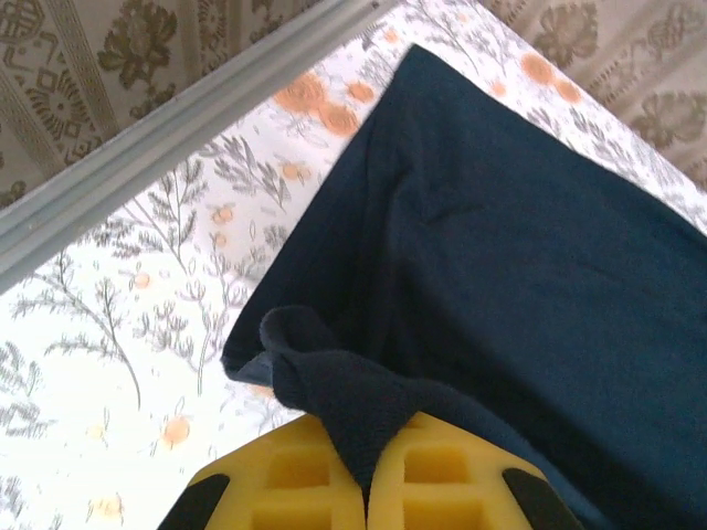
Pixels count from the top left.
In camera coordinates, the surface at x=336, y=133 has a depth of 0.350 m.
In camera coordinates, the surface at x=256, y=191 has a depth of 0.311 m.
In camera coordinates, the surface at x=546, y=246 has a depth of 0.362 m.
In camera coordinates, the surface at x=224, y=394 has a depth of 0.258 m.
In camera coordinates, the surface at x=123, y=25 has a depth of 0.282 m.
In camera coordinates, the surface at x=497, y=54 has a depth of 0.442 m.
